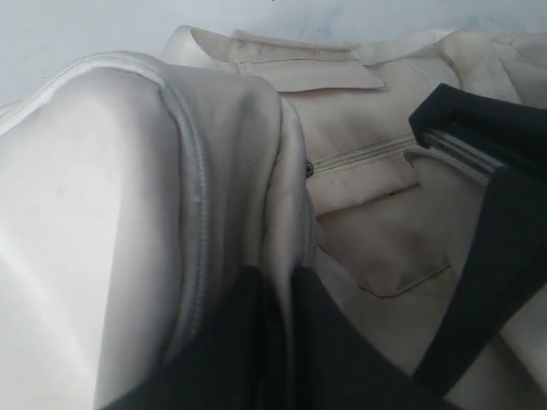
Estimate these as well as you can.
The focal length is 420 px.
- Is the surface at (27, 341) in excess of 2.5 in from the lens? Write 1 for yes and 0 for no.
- 1
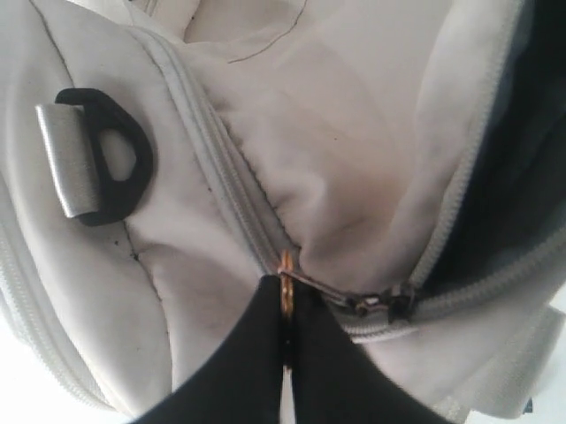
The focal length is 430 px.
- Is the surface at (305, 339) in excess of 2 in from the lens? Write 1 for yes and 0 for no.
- 1
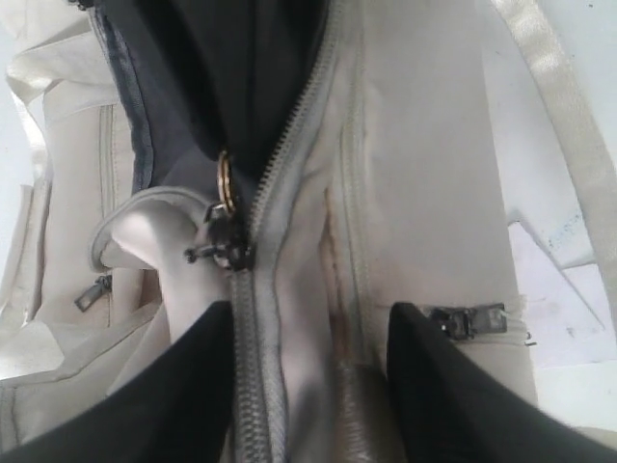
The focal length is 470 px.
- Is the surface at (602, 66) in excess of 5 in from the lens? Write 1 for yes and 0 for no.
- 1
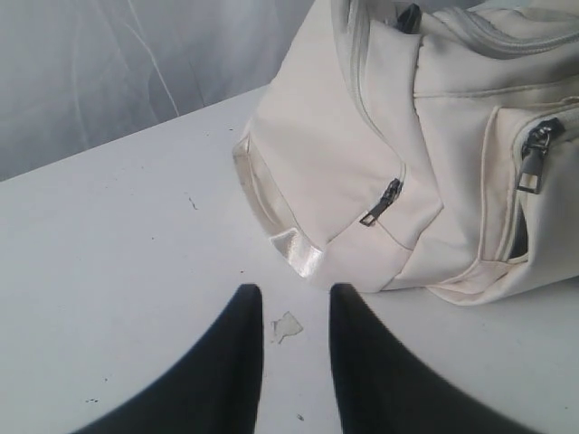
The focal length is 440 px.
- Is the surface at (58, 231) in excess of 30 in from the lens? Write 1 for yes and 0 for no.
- 0
